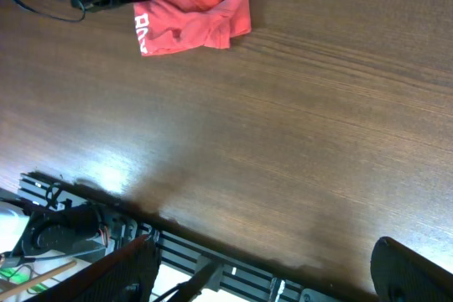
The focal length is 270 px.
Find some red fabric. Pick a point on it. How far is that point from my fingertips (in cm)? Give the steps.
Where the fingertips would meet: pixel (263, 250), depth: about 9.5 cm
Red fabric: pixel (179, 24), depth: about 43.3 cm
Ahead = object depth - fingertip depth = 43.3 - 9.5 = 33.8 cm
Right of the fingertips: about -13.5 cm
Down from the fingertips: about -23.6 cm
Distance = sqrt(ahead^2 + right^2 + down^2) = sqrt(33.8^2 + (-13.5)^2 + (-23.6)^2) = 43.4 cm
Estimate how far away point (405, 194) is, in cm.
38.5
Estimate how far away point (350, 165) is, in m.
0.403
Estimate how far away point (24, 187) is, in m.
0.554
